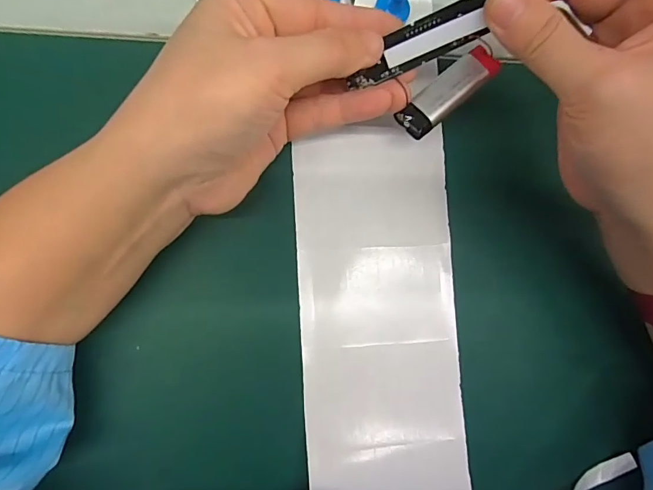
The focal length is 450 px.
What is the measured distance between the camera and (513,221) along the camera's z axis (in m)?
0.241

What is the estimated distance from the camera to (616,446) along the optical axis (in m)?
0.235

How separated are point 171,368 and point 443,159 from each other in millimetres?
174

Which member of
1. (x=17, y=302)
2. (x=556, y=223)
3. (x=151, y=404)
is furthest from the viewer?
(x=556, y=223)

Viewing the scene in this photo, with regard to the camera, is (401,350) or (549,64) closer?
(549,64)

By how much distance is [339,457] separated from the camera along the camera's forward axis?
214 millimetres

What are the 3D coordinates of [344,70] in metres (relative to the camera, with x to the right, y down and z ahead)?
(0.007, -0.069, 0.175)

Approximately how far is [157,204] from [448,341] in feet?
0.510

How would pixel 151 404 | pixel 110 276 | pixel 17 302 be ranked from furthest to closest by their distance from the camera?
pixel 151 404
pixel 110 276
pixel 17 302

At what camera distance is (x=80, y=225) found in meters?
0.149

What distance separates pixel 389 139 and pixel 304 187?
0.168ft

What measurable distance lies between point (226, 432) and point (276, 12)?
191 millimetres

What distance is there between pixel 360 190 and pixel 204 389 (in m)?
0.126

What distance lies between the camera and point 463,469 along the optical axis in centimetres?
22.2

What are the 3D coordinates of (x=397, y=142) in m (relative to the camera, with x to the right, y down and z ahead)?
(0.037, -0.053, 0.232)

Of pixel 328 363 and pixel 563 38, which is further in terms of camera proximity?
pixel 328 363

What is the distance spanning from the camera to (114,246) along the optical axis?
16.2 centimetres

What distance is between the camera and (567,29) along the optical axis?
16.1cm

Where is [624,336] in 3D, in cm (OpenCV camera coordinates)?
(16.3, 5.0, 24.3)

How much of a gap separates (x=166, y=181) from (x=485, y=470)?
0.205m

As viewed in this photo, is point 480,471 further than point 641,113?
Yes

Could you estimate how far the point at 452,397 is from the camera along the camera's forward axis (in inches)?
8.92

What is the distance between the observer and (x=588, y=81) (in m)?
0.156
